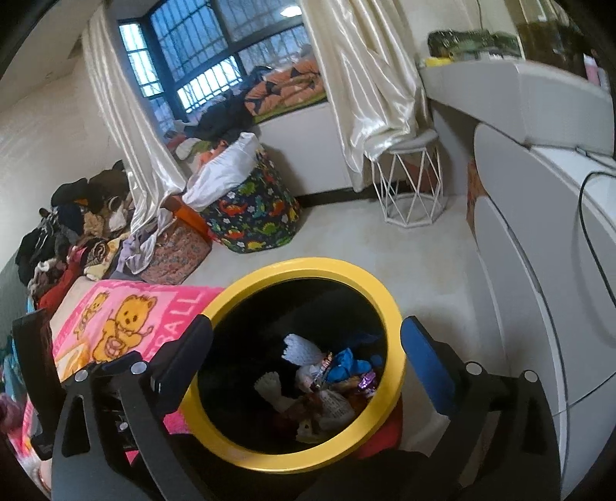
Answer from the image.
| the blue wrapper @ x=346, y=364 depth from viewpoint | 36.4 cm. |
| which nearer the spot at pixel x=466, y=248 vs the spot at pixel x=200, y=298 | The spot at pixel x=200, y=298. |
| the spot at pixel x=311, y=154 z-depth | 130.9 cm. |
